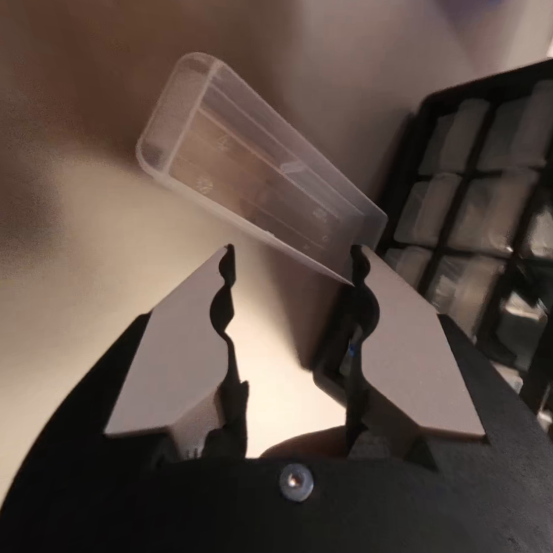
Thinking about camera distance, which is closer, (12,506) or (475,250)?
(12,506)

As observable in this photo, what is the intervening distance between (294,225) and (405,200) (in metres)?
0.10

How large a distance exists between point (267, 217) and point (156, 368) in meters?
0.14

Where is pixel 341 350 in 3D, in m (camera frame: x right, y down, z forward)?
(0.054, 0.061, 0.238)

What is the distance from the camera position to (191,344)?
0.08 meters

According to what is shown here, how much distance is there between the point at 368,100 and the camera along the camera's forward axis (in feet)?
0.74

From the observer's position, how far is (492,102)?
20.6cm

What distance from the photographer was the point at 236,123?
176mm

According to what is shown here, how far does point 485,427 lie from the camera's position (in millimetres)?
60

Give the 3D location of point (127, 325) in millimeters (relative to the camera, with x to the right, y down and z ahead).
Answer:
(-80, 27, 169)

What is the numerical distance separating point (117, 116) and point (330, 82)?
0.461 feet

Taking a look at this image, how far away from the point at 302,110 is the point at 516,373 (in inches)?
8.03

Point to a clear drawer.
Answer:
(249, 170)

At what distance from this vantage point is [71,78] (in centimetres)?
13.6

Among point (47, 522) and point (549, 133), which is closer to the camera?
point (47, 522)

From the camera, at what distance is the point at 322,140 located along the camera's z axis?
21.2cm

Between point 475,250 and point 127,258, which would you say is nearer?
point 127,258

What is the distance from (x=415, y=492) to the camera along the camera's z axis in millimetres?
48
